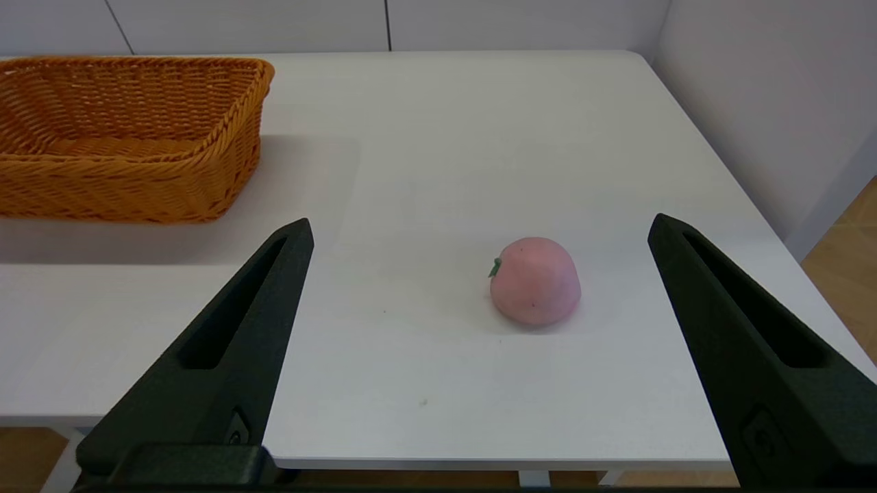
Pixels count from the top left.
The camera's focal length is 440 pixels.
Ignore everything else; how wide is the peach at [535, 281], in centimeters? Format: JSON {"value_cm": 5.7}
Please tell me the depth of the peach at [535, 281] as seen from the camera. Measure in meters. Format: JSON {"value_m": 0.270}
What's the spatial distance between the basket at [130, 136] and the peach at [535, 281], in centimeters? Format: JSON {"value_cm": 47.3}
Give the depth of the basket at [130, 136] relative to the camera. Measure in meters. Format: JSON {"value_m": 0.482}
